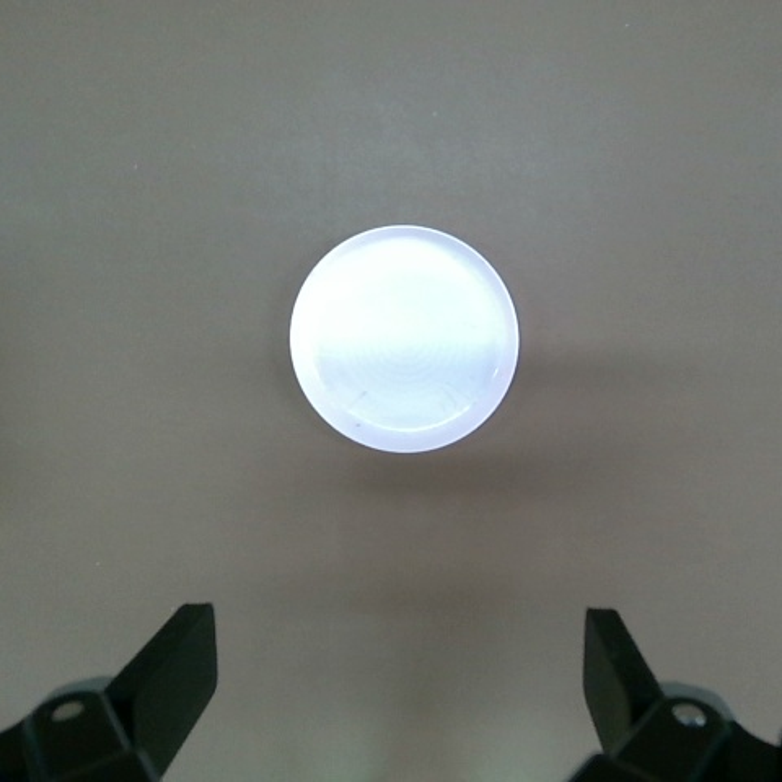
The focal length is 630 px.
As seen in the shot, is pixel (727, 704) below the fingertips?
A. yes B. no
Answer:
A
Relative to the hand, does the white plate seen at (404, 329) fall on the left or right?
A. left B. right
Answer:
A
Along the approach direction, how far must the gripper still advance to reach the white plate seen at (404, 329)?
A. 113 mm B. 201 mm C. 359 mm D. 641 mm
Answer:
C
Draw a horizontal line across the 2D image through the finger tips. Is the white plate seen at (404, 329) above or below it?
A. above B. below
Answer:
A
